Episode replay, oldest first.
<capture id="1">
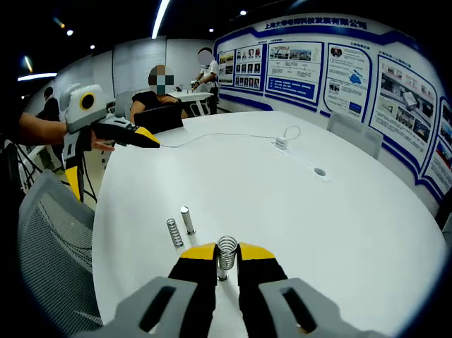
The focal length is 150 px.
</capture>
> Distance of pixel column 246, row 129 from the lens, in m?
0.64 meters
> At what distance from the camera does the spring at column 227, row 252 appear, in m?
0.11 meters
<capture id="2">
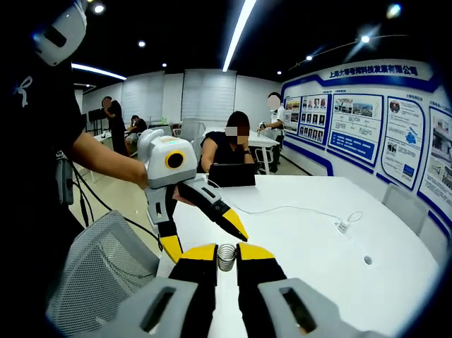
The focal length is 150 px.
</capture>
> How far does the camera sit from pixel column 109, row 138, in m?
2.31 meters
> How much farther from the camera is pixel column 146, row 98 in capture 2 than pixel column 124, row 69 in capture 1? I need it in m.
1.26 meters
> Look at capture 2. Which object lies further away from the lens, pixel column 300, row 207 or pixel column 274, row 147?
pixel column 274, row 147
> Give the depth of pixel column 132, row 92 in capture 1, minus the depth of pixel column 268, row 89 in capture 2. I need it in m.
-1.28 meters
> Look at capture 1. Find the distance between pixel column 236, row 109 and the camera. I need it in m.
3.66 meters
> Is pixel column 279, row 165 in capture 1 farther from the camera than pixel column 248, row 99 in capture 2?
no
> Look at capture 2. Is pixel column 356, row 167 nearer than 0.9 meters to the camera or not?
no
